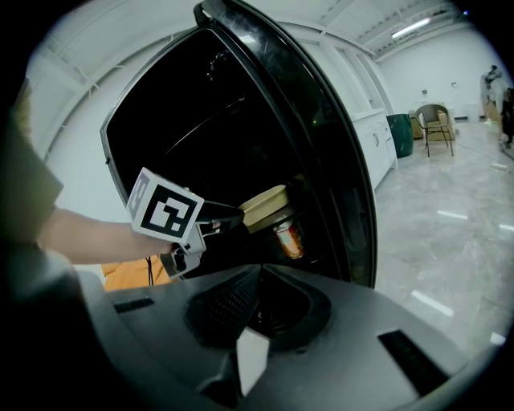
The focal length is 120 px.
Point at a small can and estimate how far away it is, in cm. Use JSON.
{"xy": [286, 231], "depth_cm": 29.3}
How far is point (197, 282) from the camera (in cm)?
6.2
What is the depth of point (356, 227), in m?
0.12
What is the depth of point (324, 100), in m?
0.08
